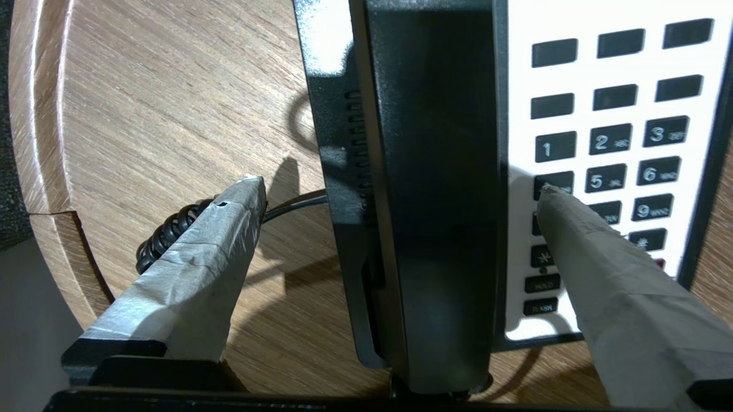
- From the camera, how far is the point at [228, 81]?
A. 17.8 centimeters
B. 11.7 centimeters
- A
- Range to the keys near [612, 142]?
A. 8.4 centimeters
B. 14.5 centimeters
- B
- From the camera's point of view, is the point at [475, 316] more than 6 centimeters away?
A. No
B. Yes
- B
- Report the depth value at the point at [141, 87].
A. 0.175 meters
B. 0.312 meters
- A
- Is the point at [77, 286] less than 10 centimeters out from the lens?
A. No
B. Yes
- A
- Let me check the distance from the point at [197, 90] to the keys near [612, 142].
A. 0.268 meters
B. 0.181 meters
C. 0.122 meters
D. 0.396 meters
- B
